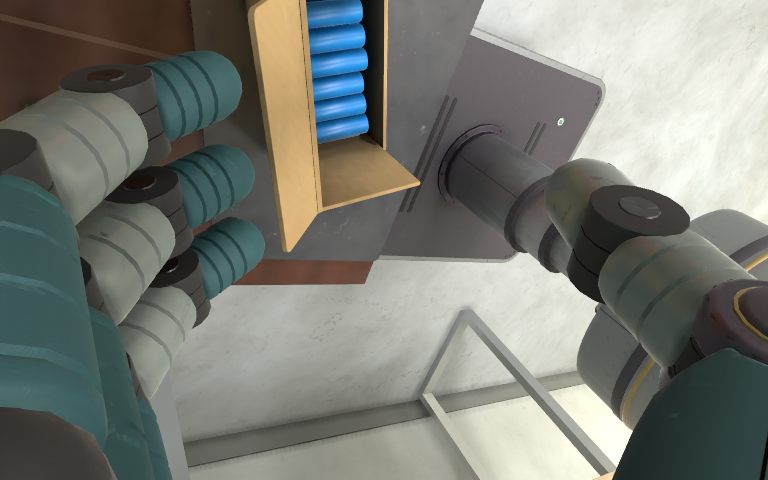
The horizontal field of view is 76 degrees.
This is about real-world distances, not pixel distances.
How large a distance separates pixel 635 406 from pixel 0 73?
729 millimetres

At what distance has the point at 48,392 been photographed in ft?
0.21

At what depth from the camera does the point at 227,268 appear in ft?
0.67

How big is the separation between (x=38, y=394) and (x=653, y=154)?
2233 millimetres

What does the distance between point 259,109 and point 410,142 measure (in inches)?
5.06

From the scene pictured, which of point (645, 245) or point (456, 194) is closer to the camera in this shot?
point (645, 245)

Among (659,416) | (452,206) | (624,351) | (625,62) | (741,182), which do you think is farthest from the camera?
(741,182)

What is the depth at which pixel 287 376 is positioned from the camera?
1657 millimetres

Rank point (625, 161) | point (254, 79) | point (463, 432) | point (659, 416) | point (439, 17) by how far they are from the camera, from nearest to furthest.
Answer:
point (659, 416) < point (254, 79) < point (439, 17) < point (625, 161) < point (463, 432)

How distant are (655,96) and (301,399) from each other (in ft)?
5.50

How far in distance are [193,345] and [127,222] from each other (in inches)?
53.42

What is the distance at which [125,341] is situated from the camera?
0.524 feet

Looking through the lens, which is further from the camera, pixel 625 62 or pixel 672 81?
pixel 672 81

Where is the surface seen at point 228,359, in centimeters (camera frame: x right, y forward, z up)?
(-47.3, 148.5, -36.3)

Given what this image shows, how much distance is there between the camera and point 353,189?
11.96 inches

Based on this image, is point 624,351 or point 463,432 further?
point 463,432

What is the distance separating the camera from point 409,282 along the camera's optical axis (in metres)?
1.69

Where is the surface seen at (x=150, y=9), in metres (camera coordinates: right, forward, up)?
(-0.129, 0.269, 0.127)

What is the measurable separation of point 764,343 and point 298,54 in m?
0.20

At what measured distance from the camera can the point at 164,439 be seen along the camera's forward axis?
1.02 meters

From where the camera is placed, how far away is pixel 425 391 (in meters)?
2.09

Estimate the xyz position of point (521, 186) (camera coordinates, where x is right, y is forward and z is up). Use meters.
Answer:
(0.260, 0.923, 0.101)

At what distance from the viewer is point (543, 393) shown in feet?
5.32
